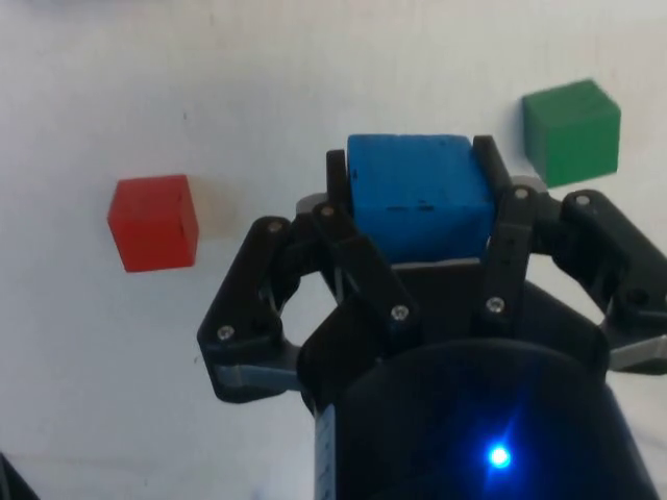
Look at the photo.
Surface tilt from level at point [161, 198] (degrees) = 87
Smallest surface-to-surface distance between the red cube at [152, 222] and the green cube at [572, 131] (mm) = 245
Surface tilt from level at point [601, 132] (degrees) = 3
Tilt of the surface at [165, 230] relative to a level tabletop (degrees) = 5
